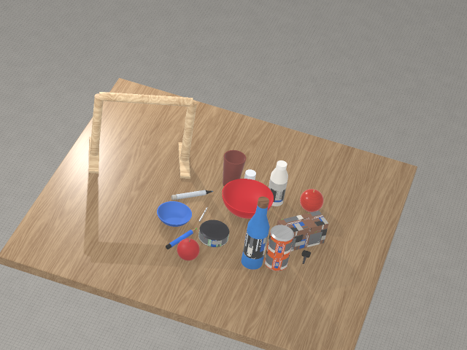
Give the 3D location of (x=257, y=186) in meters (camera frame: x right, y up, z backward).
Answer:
(0.072, -0.033, -4.135)

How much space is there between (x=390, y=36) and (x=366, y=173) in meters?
2.306

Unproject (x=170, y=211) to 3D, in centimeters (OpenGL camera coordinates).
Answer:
(-18.2, -10.4, -405.2)

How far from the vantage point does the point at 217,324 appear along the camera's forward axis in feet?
12.270

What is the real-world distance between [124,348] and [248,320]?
1.132 meters

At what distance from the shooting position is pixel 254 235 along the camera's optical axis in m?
3.842

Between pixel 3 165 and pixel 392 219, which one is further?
pixel 3 165

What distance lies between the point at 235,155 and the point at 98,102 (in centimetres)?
43.3

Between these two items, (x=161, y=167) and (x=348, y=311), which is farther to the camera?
(x=161, y=167)

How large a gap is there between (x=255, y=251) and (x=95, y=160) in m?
0.609

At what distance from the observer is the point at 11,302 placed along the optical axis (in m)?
4.893

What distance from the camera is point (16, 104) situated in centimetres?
575.1

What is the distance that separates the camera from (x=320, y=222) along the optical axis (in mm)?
3994

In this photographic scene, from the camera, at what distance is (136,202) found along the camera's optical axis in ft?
13.363

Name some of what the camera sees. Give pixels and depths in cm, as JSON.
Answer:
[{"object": "cup", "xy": [233, 165], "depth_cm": 410.4}, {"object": "bowl", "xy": [174, 214], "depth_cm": 404.9}]

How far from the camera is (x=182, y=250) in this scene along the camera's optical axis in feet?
12.725

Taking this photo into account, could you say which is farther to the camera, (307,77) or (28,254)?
(307,77)

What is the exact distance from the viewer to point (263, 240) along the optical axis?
385.7cm
